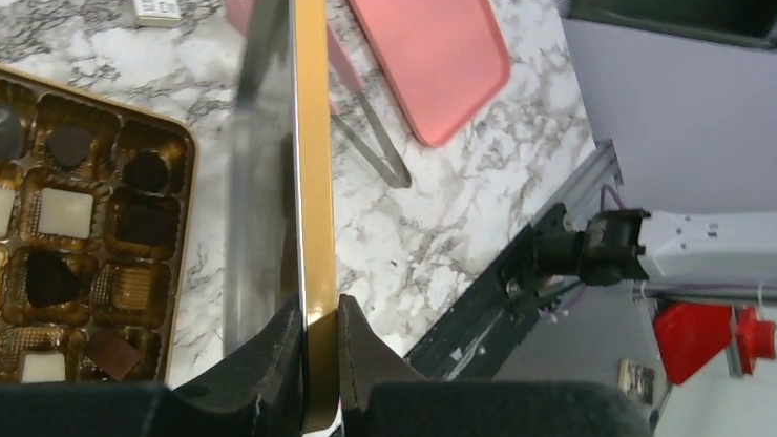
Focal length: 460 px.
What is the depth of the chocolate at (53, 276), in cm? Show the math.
Real span ~ 3.0 cm
Edge pixels: (53, 254), (53, 305)
Span in pixels = 305 - 254 = 51 px
Depth = focal length * real span / span in pixels = 460 * 3.0 / 51 = 27.1 cm
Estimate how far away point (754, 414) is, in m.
1.865
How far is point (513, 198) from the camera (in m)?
0.625
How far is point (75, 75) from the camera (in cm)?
30.2
